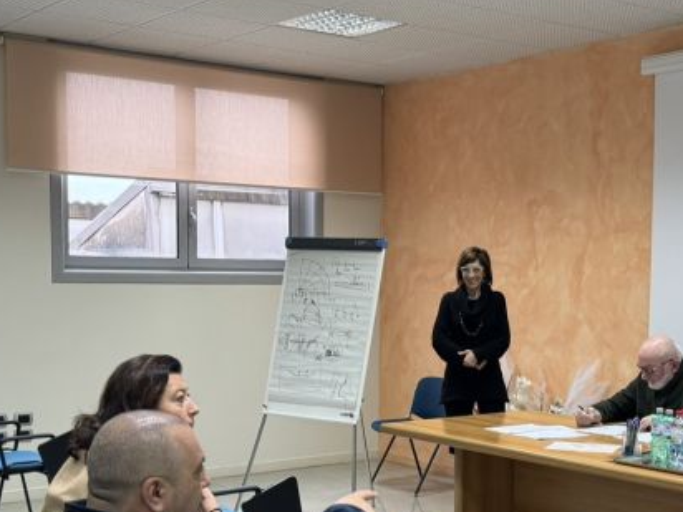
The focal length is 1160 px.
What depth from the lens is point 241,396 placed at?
8219 mm

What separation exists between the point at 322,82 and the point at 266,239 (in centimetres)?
121

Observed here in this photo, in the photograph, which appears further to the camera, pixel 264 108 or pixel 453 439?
pixel 264 108

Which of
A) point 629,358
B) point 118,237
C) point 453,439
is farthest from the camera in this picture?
point 118,237

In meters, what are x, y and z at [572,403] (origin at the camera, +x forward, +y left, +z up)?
(7.05, -1.43, -0.91)

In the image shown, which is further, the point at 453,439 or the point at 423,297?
the point at 423,297

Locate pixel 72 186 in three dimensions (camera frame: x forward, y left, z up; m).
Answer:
(7.81, 1.74, 0.44)

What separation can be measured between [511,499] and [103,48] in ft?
13.2

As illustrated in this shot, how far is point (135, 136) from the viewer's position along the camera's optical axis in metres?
7.71

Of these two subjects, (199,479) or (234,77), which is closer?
(199,479)

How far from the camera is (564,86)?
7316mm

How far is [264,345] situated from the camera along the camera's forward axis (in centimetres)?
836

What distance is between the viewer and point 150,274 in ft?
26.1

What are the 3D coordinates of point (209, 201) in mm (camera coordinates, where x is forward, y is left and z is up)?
(8415, 923, 375)

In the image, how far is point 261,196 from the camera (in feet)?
28.5

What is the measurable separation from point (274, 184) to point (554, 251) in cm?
210

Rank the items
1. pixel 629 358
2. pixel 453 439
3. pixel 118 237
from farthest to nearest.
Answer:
1. pixel 118 237
2. pixel 629 358
3. pixel 453 439

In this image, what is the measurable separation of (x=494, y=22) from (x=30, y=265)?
321cm

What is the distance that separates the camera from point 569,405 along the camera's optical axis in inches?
277

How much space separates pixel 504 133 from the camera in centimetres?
780

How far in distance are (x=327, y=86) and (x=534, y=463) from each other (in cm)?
427

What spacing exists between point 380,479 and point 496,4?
11.2 ft

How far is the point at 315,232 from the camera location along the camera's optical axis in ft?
28.7
